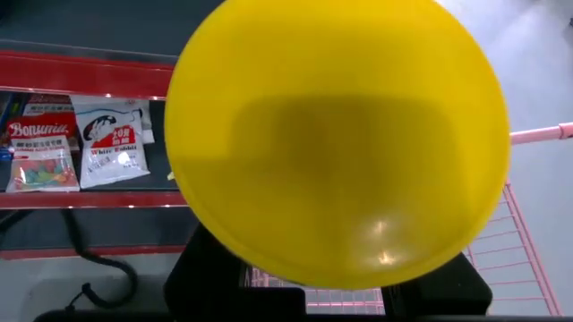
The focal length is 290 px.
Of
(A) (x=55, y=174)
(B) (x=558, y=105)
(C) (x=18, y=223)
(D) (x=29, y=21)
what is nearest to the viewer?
(D) (x=29, y=21)

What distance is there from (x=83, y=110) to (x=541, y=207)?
223.6 centimetres

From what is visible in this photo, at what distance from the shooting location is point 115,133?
25.82 inches

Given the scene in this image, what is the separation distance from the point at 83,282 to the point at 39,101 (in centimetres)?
61.4

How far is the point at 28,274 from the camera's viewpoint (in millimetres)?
946

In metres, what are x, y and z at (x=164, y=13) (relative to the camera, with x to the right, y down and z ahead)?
(-0.138, -0.175, 0.334)

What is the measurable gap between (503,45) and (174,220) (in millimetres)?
2731

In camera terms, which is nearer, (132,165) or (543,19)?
(132,165)

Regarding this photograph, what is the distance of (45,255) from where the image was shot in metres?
0.938

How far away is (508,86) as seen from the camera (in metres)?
2.119

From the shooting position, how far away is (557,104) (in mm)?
2148

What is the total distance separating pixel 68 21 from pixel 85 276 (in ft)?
3.132

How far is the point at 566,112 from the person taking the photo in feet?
6.994

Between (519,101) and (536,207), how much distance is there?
0.841 metres

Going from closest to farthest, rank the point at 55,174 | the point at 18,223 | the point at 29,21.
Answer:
the point at 29,21 < the point at 55,174 < the point at 18,223

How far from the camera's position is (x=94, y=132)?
0.647 meters

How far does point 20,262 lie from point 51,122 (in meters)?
0.616

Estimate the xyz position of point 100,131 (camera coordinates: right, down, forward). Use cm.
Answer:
(-40.7, -7.6, 65.0)

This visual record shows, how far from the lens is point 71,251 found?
941 mm

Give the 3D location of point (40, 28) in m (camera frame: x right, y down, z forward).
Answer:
(-0.240, -0.136, 0.288)

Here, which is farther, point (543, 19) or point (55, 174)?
point (543, 19)

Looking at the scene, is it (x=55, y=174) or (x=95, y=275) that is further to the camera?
(x=95, y=275)

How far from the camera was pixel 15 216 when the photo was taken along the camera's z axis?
94.3 cm
